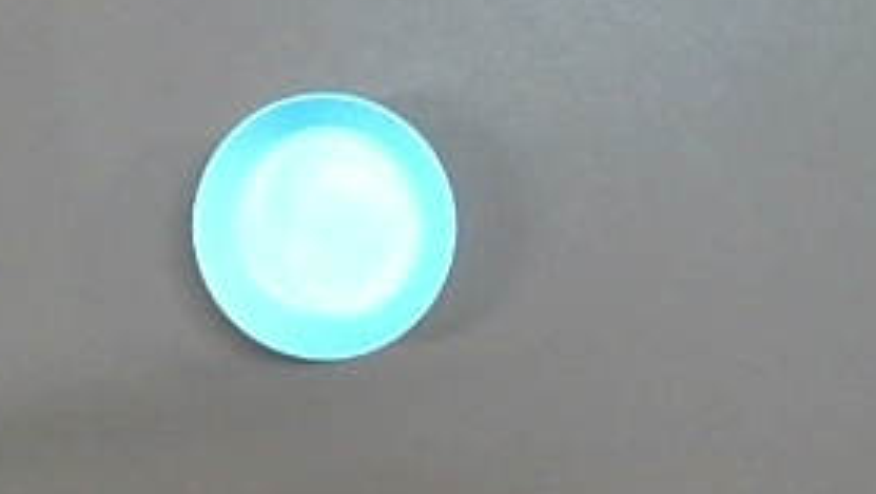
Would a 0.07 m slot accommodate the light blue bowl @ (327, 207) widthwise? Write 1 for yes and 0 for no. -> 0
